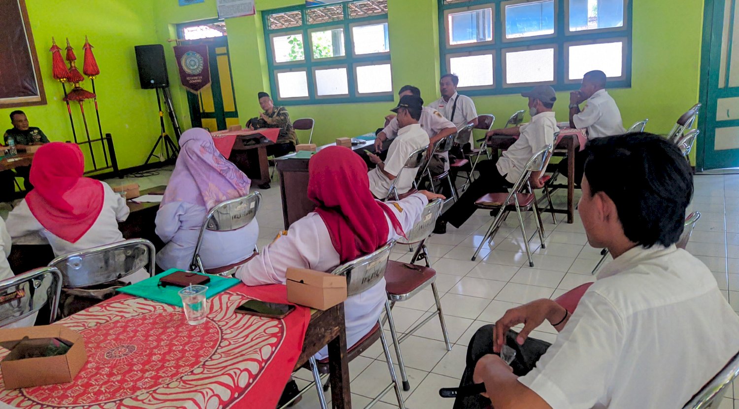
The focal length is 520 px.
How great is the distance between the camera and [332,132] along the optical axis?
7.93 m

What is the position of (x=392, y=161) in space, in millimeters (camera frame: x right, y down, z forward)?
(183, -336, 4051)

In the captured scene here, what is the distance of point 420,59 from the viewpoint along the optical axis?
22.5 feet

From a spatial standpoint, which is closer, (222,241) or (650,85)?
(222,241)

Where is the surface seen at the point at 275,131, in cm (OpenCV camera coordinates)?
(-122, -95, 677)

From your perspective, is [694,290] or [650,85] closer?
[694,290]

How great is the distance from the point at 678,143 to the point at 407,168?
1903 mm

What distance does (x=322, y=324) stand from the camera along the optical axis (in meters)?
1.45

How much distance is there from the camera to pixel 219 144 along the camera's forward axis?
6.28 m

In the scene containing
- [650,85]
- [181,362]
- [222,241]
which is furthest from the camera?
[650,85]

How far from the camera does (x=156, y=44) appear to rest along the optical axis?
8617 millimetres

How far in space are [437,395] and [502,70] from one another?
5197 millimetres

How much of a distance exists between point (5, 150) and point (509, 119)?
565 centimetres

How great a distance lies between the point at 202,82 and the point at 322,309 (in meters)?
8.09

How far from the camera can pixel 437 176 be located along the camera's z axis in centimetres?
478

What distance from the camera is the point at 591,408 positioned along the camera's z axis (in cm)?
97

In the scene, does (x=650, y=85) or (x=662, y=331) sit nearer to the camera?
(x=662, y=331)

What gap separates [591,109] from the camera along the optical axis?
4.87 meters

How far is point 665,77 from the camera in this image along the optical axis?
5.61 m

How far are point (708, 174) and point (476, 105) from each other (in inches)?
107

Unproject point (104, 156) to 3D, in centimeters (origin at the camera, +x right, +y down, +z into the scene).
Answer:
(-415, -74, 813)

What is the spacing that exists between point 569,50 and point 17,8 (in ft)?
23.2

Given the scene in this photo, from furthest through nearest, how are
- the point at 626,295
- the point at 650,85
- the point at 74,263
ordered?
the point at 650,85
the point at 74,263
the point at 626,295
